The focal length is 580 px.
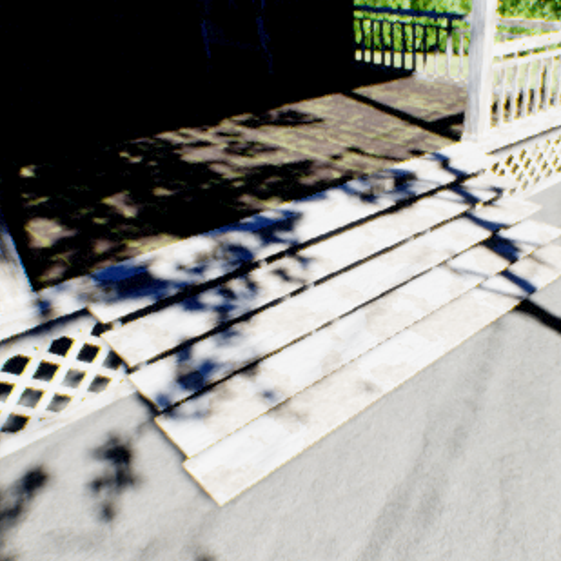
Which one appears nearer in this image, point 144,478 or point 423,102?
point 144,478

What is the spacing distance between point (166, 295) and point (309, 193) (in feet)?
6.70

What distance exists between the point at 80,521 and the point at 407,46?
17.5 meters

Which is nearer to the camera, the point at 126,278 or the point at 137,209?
the point at 126,278

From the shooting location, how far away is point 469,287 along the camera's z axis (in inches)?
202

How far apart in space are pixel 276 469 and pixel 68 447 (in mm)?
1579

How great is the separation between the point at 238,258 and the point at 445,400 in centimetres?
199

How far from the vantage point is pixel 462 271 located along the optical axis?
5.37m

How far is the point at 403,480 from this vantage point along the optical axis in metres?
3.80

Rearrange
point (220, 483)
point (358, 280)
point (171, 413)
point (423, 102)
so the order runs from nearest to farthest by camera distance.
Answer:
point (220, 483)
point (171, 413)
point (358, 280)
point (423, 102)

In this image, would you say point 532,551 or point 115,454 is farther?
point 115,454

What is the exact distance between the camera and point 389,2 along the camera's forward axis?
17.6 metres

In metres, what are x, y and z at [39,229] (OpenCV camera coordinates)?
(-2.04, -0.43, 5.60)

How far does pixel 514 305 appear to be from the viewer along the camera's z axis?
5438 mm

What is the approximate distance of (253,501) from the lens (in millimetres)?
3853

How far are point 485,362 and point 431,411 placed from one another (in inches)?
31.2

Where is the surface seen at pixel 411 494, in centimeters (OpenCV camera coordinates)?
(87, 142, 369)

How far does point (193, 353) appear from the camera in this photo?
4389 millimetres

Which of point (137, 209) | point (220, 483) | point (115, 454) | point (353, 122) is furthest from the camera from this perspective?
point (353, 122)

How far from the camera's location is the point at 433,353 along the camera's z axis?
4659 millimetres

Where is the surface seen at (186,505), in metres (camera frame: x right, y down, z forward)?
(-0.59, 1.48, 3.92)

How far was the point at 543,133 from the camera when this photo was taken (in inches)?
295

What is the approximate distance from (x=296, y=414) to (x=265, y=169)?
317 centimetres
